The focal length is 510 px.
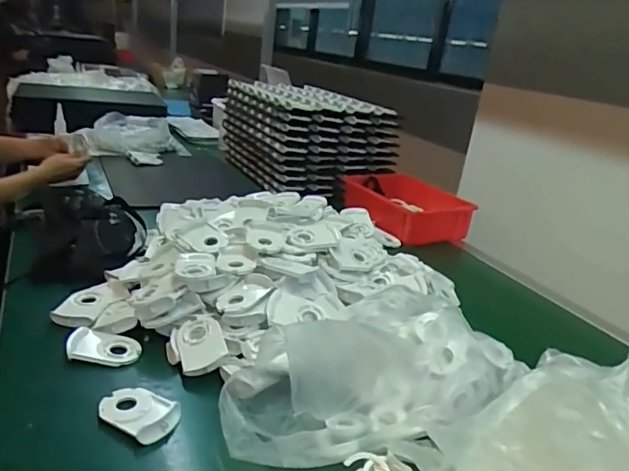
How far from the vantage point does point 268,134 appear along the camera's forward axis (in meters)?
1.342

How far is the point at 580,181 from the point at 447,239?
2.689 ft

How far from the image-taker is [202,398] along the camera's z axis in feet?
1.929

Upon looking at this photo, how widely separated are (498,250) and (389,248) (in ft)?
3.263

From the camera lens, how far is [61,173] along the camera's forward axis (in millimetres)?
1198

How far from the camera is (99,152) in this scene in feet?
5.059

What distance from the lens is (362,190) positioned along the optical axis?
53.61 inches

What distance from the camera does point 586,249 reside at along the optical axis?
1.849 meters

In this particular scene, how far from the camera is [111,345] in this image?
2.111 feet

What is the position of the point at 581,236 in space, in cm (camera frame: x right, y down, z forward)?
(97.0, 0.5, 183.9)

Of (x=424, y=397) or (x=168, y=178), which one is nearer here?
(x=424, y=397)

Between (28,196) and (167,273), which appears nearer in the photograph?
(167,273)

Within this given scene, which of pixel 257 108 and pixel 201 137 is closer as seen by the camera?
pixel 257 108

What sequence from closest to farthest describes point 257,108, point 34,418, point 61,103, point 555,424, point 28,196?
point 555,424 < point 34,418 < point 28,196 < point 257,108 < point 61,103

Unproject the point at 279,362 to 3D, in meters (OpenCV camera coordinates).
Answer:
(-0.041, 0.146, 0.581)

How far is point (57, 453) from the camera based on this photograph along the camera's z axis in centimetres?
48.3

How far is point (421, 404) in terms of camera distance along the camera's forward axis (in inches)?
22.48

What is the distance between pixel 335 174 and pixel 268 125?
0.237m

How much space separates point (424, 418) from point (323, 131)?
93.3 cm

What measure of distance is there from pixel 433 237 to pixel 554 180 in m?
0.846

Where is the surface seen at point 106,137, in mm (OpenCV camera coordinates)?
(-663, -311, 1615)

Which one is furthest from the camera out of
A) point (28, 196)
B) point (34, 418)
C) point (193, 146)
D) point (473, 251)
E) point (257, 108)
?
point (193, 146)

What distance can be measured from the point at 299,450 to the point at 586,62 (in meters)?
1.463
